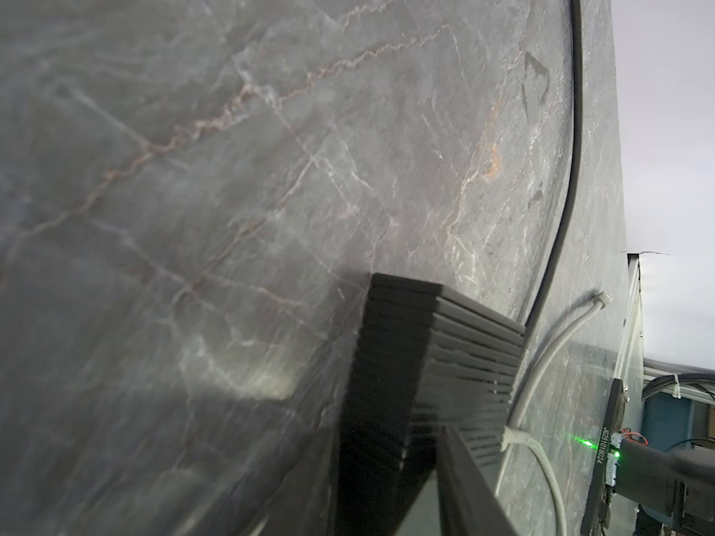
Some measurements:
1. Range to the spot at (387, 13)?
10.7 cm.
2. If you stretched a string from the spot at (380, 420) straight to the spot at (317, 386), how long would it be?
2.0 cm.
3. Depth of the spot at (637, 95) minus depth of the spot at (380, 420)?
27.6 cm.
